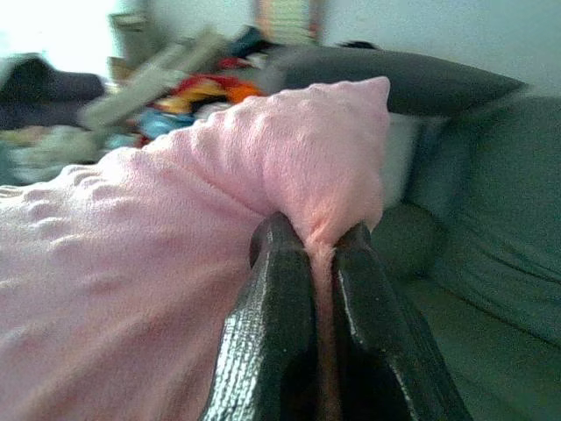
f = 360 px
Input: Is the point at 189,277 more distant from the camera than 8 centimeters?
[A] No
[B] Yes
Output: [B] Yes
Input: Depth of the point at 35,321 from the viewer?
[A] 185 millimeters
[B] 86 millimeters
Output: [B] 86 millimeters
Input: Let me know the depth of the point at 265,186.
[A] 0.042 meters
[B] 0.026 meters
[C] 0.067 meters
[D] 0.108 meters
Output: [D] 0.108 meters
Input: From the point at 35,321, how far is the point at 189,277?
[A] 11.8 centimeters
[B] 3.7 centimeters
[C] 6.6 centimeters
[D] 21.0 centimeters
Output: [B] 3.7 centimeters
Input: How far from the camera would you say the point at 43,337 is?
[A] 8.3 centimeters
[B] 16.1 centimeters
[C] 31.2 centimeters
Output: [A] 8.3 centimeters
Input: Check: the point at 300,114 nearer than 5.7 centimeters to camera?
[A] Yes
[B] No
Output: [B] No
